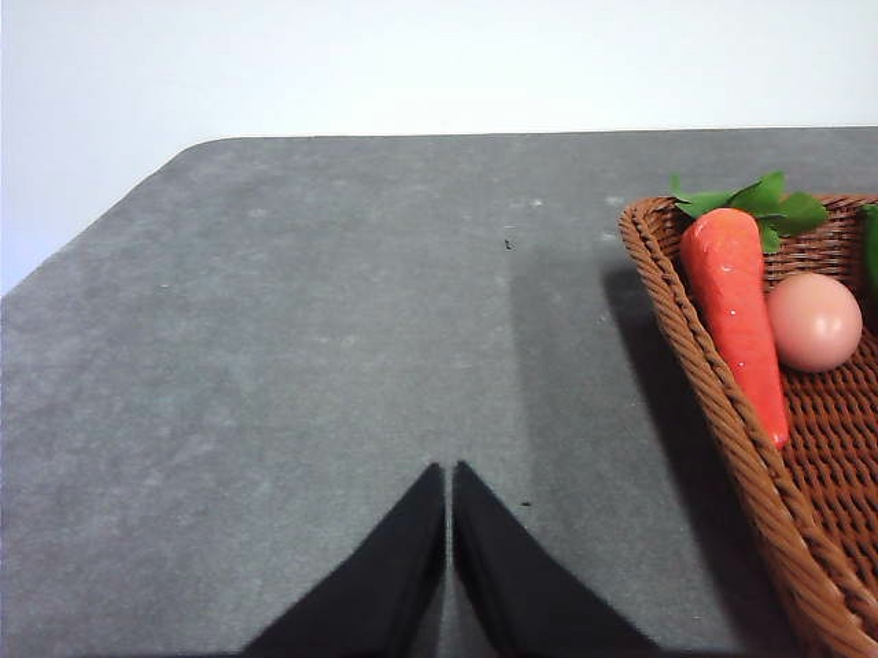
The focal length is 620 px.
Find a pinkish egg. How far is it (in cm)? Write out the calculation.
Location: (815, 315)
Edges: (805, 273), (827, 368)
Size in pixels = sqrt((827 - 805)^2 + (368 - 273)^2) = 98 px
Actual size: about 5.0 cm
Distance = focal length * actual size / size in pixels = 620 * 5.0 / 98 = 31.6 cm
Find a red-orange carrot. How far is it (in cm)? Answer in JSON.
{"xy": [720, 250], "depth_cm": 31.8}
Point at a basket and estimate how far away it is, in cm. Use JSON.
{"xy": [812, 473], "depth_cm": 26.0}
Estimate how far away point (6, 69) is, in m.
0.664
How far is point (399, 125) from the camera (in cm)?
68.8
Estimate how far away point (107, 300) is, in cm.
41.2
